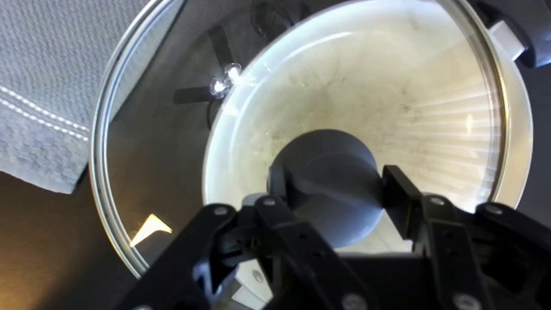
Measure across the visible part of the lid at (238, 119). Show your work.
True span ≈ 25.1 cm
Edge pixels: (92, 148), (501, 68)
Span in the image = sqrt((501 - 92)^2 + (148 - 68)^2) = 417 px
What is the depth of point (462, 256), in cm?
8.7
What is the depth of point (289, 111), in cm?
27.8
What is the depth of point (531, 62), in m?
0.24
